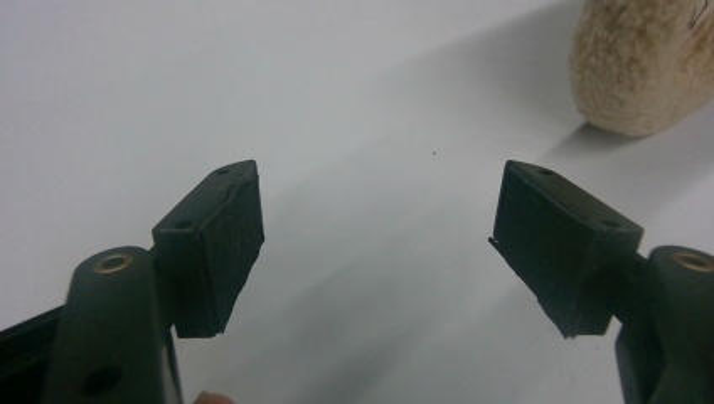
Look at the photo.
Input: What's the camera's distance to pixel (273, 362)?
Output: 11.3 centimeters
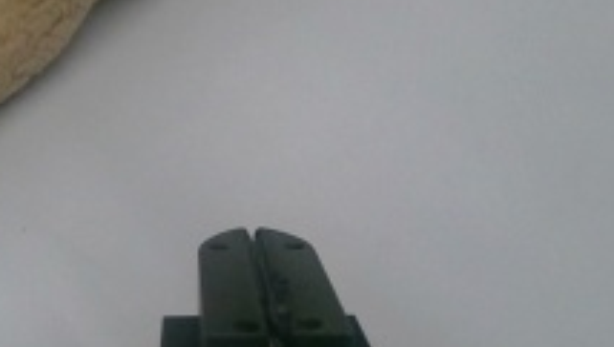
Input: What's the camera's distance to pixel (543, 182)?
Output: 20.5 centimeters
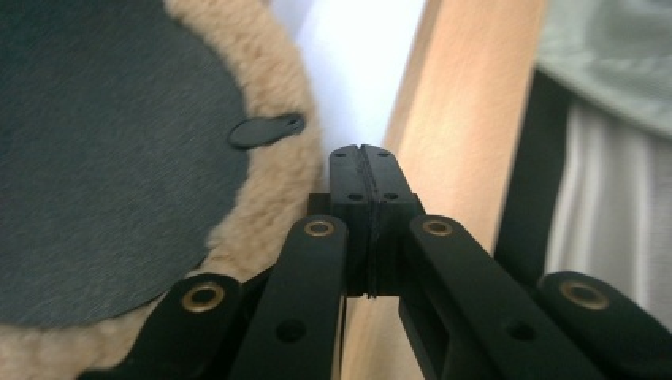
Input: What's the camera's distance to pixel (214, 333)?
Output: 5.3 centimeters
